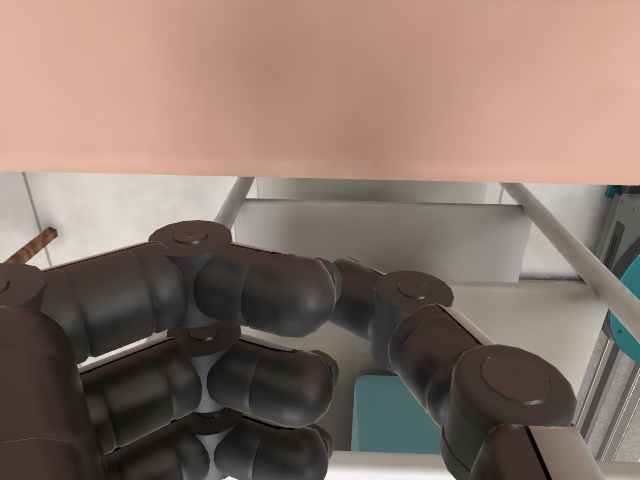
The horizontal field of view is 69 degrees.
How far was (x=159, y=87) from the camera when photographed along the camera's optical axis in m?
0.138

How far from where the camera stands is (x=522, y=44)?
0.129 metres

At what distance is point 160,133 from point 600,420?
1734 mm

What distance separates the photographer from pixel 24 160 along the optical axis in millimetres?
151

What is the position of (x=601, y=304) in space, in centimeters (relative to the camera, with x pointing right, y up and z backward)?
(27.2, -6.2, -45.1)

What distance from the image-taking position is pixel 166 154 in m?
0.147

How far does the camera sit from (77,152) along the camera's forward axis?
5.82 inches

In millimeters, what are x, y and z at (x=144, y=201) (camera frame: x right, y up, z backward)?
(-452, 99, -1201)

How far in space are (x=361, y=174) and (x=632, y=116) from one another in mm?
81

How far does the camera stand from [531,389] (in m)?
0.084

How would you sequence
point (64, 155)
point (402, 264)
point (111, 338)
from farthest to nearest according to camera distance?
1. point (402, 264)
2. point (64, 155)
3. point (111, 338)

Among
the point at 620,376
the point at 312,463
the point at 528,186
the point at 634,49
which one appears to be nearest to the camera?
the point at 312,463

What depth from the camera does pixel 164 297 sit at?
0.270 ft

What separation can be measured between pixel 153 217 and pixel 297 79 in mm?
1167

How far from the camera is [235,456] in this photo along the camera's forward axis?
4.14 inches

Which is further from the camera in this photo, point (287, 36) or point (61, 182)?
point (61, 182)

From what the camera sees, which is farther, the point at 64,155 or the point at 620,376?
the point at 620,376

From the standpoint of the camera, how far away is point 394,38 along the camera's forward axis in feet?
0.425

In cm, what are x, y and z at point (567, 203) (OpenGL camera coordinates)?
(61.7, 9.1, -116.3)

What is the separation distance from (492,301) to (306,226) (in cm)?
27.9

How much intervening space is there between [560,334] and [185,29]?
0.465 m

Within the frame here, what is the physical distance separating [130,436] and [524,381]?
7.5cm
